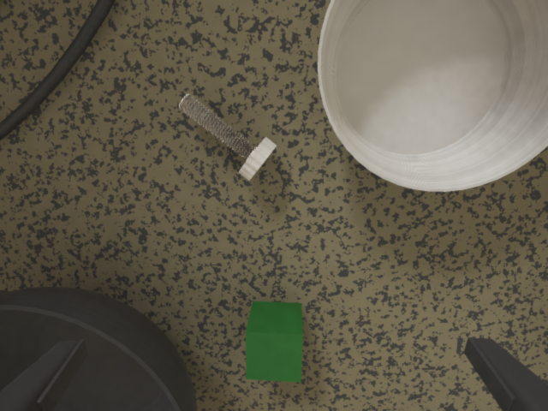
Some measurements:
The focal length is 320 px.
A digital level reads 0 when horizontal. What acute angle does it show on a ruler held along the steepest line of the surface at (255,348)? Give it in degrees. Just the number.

0

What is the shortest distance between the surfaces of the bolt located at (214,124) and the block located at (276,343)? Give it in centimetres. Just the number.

8.1

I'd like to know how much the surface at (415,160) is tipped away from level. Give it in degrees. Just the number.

73

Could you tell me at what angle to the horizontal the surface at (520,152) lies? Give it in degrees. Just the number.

76

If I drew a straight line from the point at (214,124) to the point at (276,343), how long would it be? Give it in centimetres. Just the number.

12.3

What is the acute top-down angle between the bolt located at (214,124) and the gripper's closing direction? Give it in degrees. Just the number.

39

